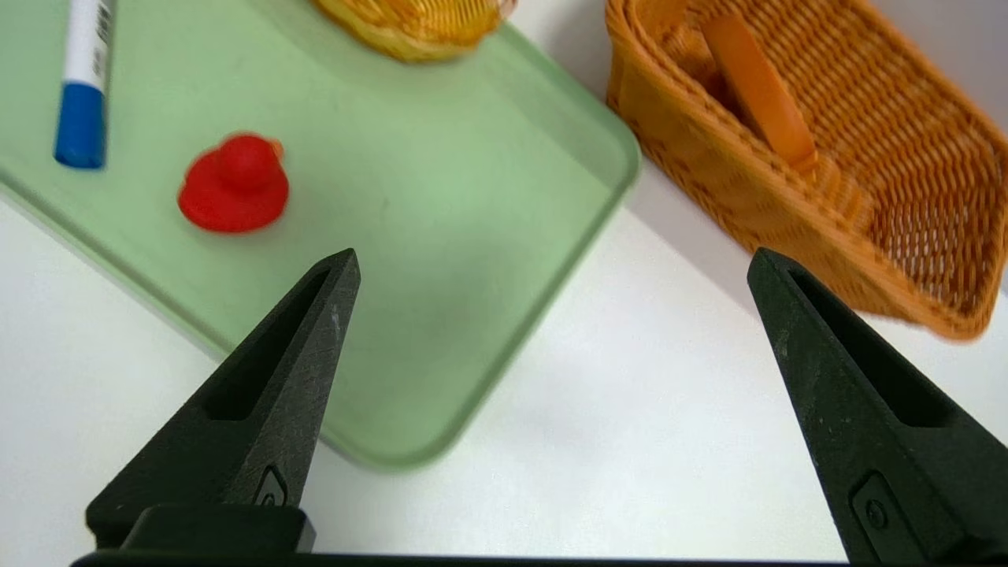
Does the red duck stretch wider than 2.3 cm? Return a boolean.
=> True
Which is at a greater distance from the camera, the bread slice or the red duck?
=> bread slice
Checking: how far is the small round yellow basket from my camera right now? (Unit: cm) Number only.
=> 30.7
